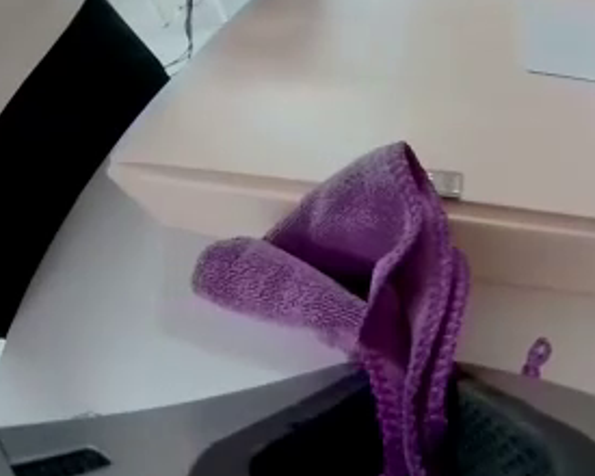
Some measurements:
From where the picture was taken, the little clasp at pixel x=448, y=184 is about 4.0 in away.
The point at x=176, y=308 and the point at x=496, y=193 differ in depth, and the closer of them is the point at x=496, y=193.
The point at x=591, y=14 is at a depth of 4.5 in.
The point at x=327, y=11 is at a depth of 7.2 in.
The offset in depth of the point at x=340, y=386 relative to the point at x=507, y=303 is -1.7 in.
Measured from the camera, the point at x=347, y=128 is 5.0 in away.
